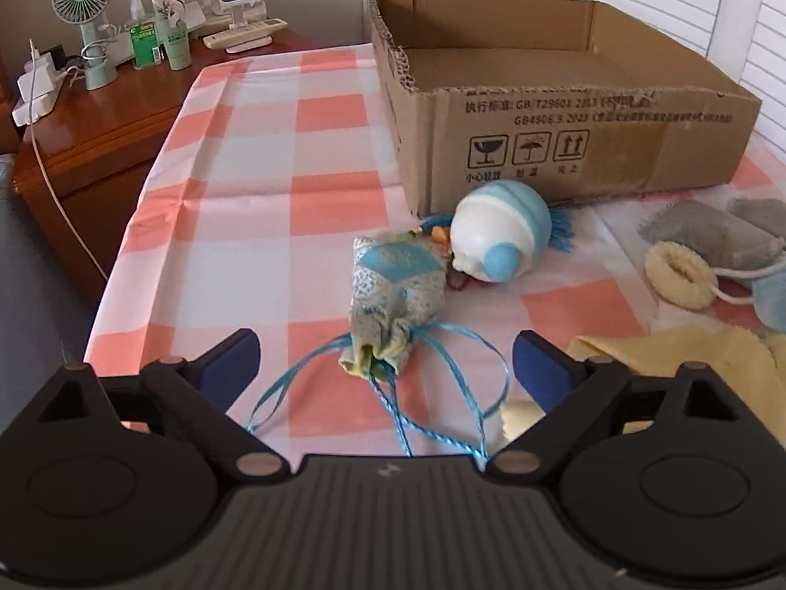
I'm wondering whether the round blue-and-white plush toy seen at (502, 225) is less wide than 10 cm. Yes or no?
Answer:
yes
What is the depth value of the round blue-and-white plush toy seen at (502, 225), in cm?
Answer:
about 18.6 cm
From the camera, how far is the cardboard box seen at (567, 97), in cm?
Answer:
about 19.6 cm
